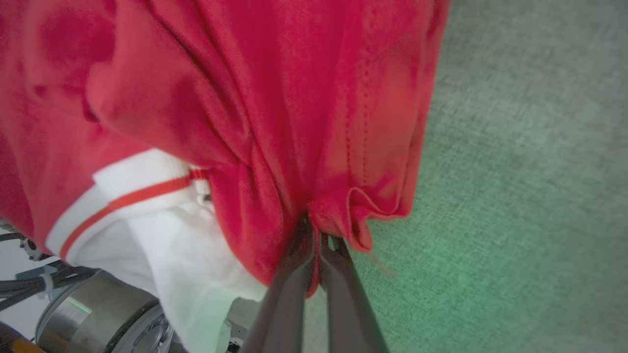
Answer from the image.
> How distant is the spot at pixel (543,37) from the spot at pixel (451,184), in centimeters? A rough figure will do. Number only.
5
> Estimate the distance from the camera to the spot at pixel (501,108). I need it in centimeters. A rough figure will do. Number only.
8
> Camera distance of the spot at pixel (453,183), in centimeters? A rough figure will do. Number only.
9
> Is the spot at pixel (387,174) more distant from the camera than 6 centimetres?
yes
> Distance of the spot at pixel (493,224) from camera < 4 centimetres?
no
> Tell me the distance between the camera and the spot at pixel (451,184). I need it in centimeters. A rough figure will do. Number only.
9
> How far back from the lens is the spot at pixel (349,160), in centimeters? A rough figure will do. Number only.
8
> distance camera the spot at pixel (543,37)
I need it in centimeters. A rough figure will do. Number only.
7
